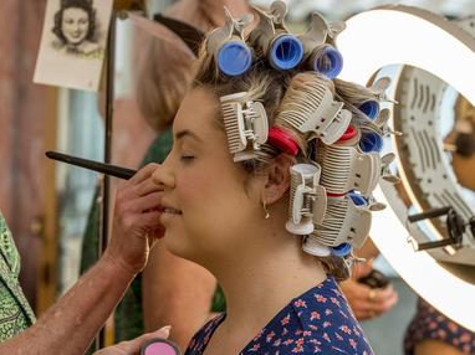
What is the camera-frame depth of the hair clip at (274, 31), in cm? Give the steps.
Edges: (258, 6), (286, 71)
Physical span parallel to the image plane ≈ 7.0 cm
Apparent span = √((286 - 258)² + (71 - 6)²) = 71 px
Focal length ≈ 1630 px
Depth = focal length × physical span / apparent span = 1630 × 7.0 / 71 = 160.7 cm
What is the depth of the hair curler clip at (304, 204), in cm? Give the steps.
Edges: (309, 163), (305, 235)
Physical span parallel to the image plane ≈ 7.1 cm
Apparent span = √((309 - 305)² + (235 - 163)²) = 72 px
Depth = focal length × physical span / apparent span = 1630 × 7.1 / 72 = 160.7 cm
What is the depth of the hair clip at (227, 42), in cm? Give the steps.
Edges: (226, 7), (232, 76)
Physical span parallel to the image plane ≈ 6.8 cm
Apparent span = √((232 - 226)² + (76 - 7)²) = 69 px
Depth = focal length × physical span / apparent span = 1630 × 6.8 / 69 = 160.6 cm
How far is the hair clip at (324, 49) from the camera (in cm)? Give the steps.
Edges: (316, 12), (326, 77)
Physical span parallel to the image plane ≈ 6.5 cm
Apparent span = √((326 - 316)² + (77 - 12)²) = 66 px
Depth = focal length × physical span / apparent span = 1630 × 6.5 / 66 = 160.5 cm
